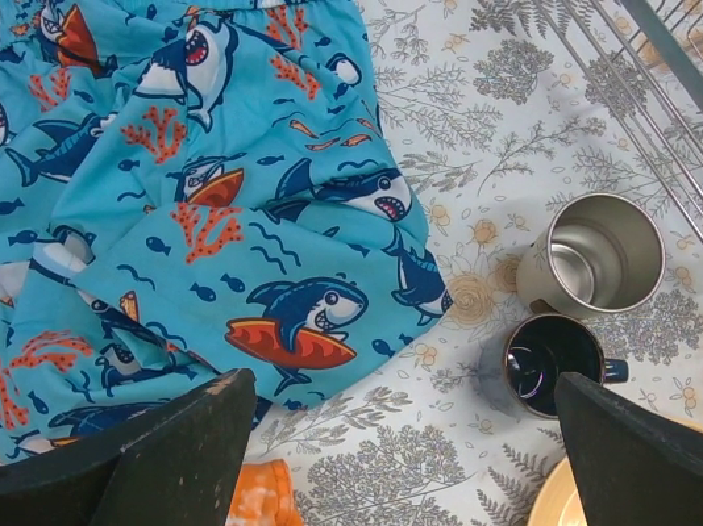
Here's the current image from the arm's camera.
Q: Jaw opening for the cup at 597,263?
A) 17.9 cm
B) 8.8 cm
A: B) 8.8 cm
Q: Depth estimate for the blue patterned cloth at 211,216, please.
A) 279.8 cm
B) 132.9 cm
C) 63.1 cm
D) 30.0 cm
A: D) 30.0 cm
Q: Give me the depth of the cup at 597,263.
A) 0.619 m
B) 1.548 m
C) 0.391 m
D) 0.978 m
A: C) 0.391 m
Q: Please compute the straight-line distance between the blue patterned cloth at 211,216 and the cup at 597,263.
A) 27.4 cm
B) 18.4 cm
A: A) 27.4 cm
